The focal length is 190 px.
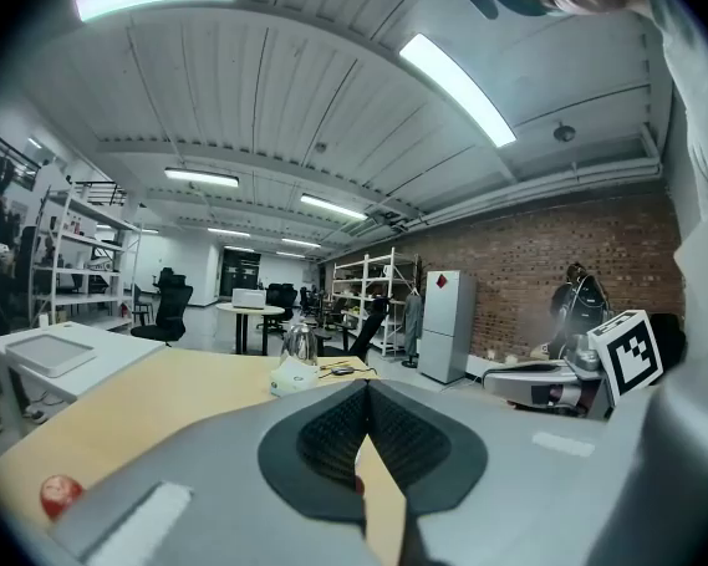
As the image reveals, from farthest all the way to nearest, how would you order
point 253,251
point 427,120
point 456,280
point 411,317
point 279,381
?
1. point 253,251
2. point 411,317
3. point 456,280
4. point 427,120
5. point 279,381

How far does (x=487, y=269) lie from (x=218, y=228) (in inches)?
245.67

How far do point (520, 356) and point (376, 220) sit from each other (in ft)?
11.085

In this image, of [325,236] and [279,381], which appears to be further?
[325,236]

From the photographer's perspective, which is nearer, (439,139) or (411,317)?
(439,139)

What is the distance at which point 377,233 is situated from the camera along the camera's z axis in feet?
14.624

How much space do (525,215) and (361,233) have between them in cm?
330.2

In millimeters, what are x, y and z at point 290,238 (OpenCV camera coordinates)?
(-1774, -1256, 5057)

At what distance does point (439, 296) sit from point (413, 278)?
3.386 feet

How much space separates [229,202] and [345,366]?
4402mm

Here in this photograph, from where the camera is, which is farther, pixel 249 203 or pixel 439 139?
pixel 249 203

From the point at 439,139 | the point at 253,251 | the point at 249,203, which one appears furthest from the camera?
the point at 253,251

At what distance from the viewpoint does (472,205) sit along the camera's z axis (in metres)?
2.276

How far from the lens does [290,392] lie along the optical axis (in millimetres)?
501

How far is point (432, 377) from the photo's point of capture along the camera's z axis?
227.2 cm

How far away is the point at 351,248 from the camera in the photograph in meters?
5.362

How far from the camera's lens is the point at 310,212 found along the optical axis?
4118 mm

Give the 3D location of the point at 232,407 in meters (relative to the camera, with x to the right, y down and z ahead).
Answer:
(-0.347, 0.346, 0.417)

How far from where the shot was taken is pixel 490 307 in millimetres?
2225

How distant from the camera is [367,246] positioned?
16.330ft

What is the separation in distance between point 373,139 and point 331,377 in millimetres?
2374

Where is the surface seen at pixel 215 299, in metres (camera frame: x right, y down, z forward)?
(-4.220, 0.467, 5.024)

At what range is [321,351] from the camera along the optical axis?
5.022ft
